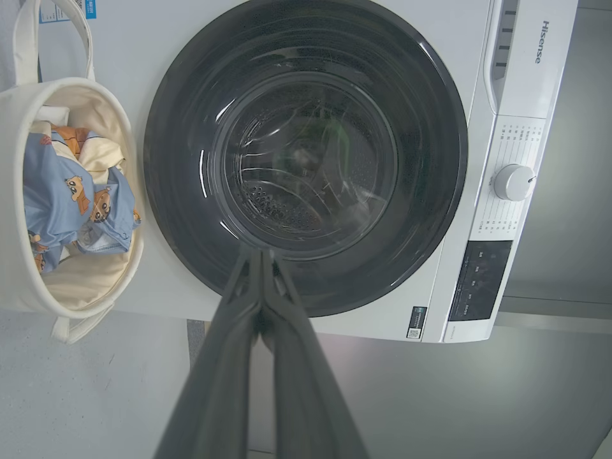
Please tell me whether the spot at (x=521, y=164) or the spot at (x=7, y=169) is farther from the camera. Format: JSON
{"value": "spot at (x=521, y=164)"}
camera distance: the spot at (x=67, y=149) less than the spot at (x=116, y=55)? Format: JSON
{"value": true}
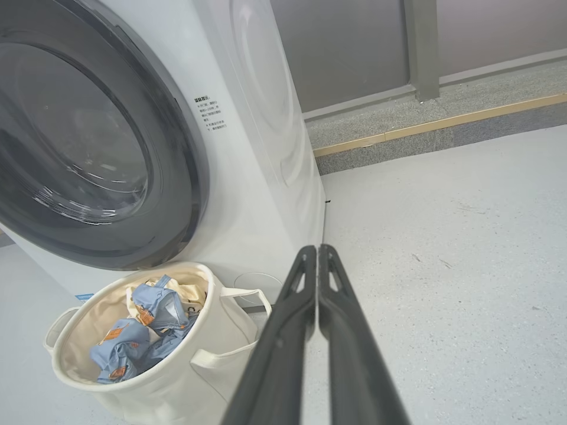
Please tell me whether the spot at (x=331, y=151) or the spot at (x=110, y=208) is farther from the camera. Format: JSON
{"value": "spot at (x=331, y=151)"}
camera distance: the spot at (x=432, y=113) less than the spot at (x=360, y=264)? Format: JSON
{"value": false}
